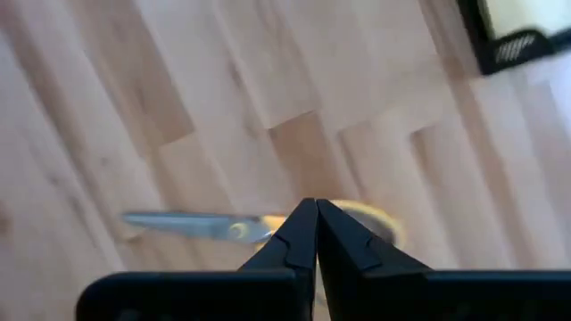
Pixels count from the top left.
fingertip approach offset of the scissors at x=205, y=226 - 3.0 inches.
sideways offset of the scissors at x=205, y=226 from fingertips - Left 2.8 inches.
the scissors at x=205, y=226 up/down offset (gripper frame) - Down 2.3 inches.
